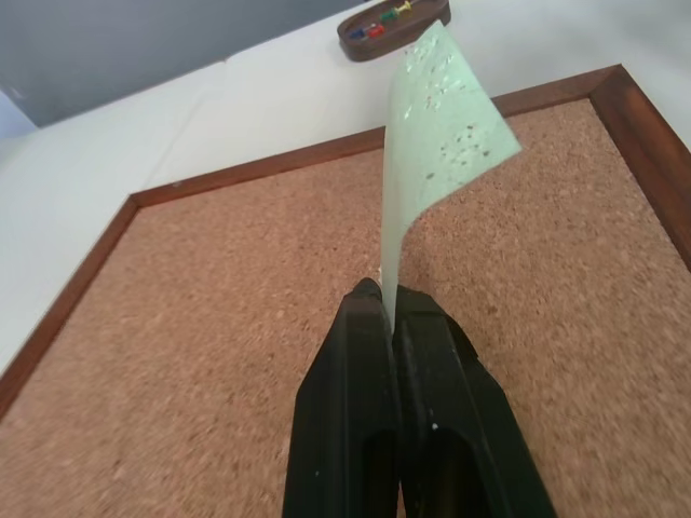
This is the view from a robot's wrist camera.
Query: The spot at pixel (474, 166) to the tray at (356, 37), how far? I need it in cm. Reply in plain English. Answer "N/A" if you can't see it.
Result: The spot at pixel (474, 166) and the tray at (356, 37) are 33.0 cm apart.
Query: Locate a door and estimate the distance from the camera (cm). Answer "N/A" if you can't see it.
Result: N/A
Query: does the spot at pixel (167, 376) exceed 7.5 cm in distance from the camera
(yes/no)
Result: yes
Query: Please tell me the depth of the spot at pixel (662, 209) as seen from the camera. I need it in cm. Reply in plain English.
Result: The depth of the spot at pixel (662, 209) is 13.5 cm.
